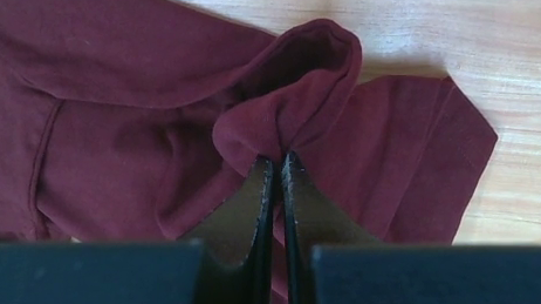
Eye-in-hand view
how far from the maroon cloth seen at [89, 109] are the gripper tips right now
A. 85 millimeters B. 146 millimeters
B.
